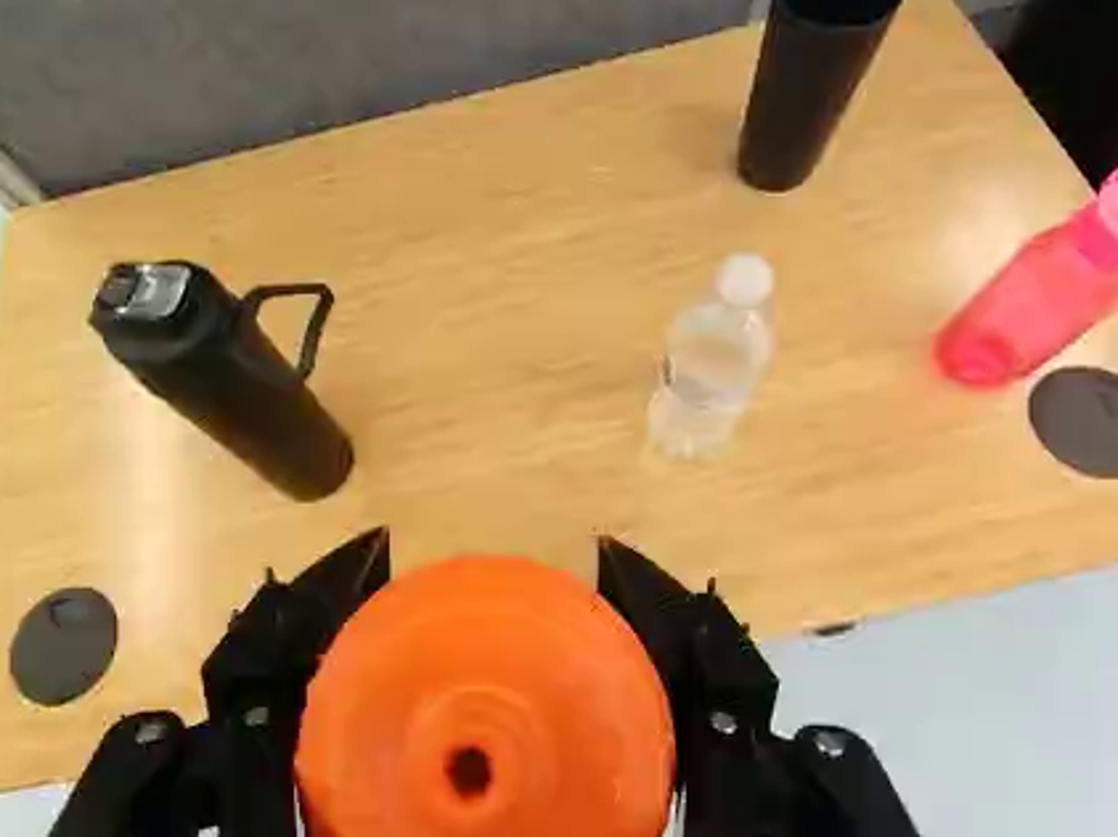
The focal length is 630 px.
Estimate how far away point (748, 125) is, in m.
0.565
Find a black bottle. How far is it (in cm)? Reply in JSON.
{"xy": [165, 316], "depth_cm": 31.9}
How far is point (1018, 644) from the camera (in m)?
1.043
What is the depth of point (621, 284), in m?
0.587
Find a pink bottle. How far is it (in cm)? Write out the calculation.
Location: (1074, 274)
Endpoints: (1031, 242), (1093, 321)
Apparent span = √((1093 - 1031)² + (321 - 242)²) = 100 px
Real span ≈ 6.4 cm
Distance from the camera = focal length × real span / apparent span = 630 × 6.4 / 100 = 40.3 cm
